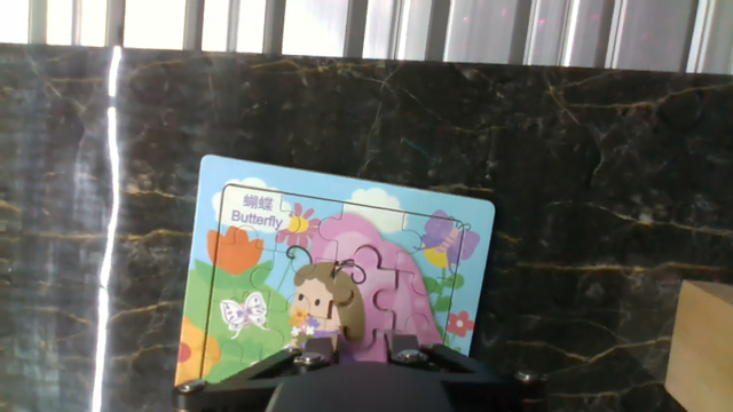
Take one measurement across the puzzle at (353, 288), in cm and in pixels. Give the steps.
Real size ~ 14.6 cm
Opposite edges: (190, 269), (477, 304)
Size in pixels = sqrt((477 - 190)**2 + (304 - 269)**2) = 289 px
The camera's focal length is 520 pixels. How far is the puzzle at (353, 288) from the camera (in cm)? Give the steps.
Depth = focal length * real size / size in pixels = 520 * 14.6 / 289 = 26.3 cm
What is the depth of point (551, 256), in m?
0.259
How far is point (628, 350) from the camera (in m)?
0.263
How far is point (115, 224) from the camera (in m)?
0.268
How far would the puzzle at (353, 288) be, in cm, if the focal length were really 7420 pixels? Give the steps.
Depth = focal length * real size / size in pixels = 7420 * 14.6 / 289 = 374.9 cm
